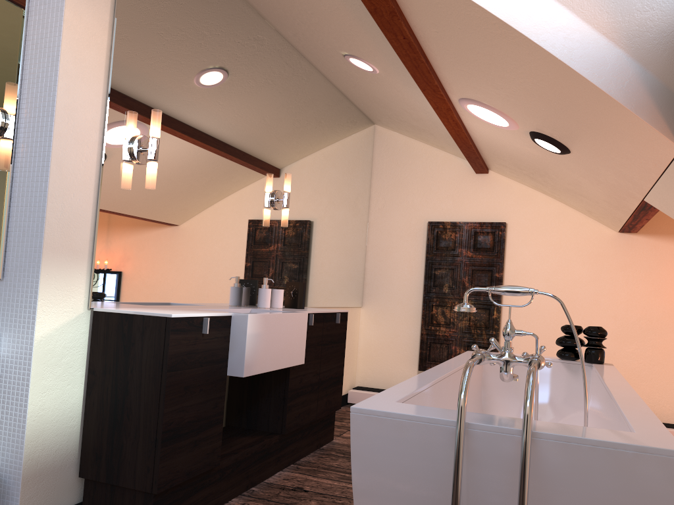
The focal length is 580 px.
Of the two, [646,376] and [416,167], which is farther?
[416,167]

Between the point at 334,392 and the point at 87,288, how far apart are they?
187cm

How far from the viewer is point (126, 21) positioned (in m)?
2.35

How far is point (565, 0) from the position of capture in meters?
1.98

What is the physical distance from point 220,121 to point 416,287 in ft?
8.52

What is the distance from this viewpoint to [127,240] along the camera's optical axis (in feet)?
7.84

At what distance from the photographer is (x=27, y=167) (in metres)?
2.07

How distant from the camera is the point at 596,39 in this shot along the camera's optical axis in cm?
203

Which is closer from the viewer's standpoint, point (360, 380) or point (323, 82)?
point (323, 82)

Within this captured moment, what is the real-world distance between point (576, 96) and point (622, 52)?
22 centimetres

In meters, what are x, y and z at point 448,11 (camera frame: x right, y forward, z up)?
(0.40, 2.09, 0.95)

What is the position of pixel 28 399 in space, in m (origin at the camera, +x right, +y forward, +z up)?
(-1.06, 2.01, -0.43)

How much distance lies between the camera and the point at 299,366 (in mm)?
3166

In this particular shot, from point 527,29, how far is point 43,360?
2018 millimetres

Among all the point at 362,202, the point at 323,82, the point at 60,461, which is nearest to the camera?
the point at 60,461

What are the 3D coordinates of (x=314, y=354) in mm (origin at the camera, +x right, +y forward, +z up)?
(-130, 3348, -450)

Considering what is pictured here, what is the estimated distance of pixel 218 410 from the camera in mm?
2448

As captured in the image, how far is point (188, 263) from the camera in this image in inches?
110

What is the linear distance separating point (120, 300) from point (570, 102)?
1976mm

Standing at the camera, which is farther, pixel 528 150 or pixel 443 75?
pixel 528 150

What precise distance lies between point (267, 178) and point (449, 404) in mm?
1749

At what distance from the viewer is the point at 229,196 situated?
309 centimetres

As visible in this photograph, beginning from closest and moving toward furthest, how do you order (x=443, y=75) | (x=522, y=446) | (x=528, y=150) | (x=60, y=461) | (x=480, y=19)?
(x=522, y=446)
(x=480, y=19)
(x=60, y=461)
(x=443, y=75)
(x=528, y=150)
